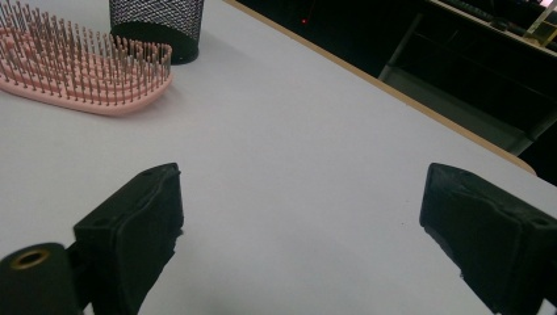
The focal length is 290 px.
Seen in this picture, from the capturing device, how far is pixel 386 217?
0.21m

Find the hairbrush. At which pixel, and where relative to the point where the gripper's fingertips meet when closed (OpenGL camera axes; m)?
[86,72], offset (-0.143, 0.066, -0.085)

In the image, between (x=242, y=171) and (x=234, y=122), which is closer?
(x=242, y=171)

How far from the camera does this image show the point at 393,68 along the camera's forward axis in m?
1.54

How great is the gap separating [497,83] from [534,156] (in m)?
0.39

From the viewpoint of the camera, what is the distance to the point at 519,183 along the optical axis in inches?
12.77

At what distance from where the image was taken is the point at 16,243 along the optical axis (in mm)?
122

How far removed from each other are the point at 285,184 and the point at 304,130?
7.5 cm

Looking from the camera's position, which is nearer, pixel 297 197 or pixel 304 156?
pixel 297 197

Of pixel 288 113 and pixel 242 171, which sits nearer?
pixel 242 171

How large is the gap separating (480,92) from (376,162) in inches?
61.29

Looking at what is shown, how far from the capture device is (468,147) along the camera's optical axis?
348 millimetres

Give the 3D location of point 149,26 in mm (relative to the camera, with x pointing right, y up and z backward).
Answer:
(-111, 113, -246)

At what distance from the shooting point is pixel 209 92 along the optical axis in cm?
25.7

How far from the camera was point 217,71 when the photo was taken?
0.29m

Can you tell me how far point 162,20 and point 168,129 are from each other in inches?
4.20

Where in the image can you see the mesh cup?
(156, 26)

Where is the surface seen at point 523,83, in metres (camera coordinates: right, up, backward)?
(1.162, 0.352, -1.342)

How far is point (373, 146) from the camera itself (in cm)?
27.9
